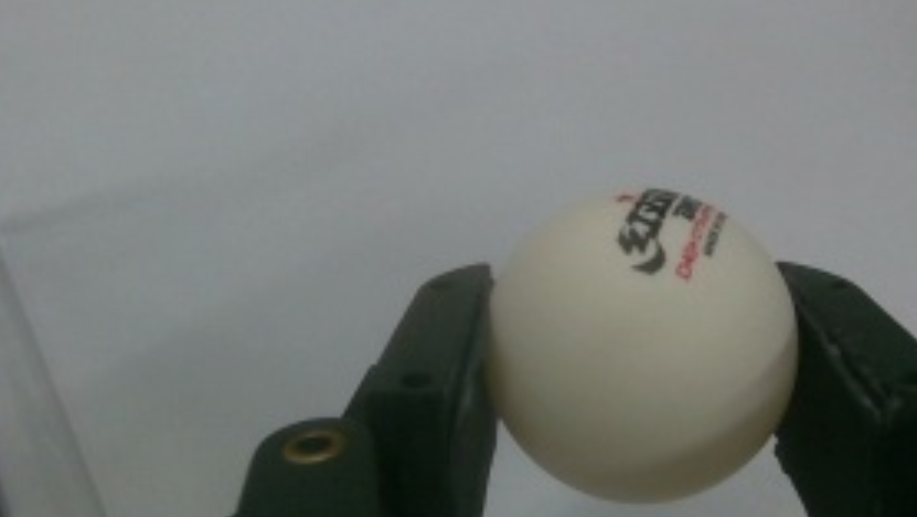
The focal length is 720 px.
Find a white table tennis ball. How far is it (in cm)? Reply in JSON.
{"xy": [643, 319], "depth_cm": 6.8}
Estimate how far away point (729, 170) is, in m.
0.258
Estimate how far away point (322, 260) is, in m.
0.207
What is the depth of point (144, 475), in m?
0.167
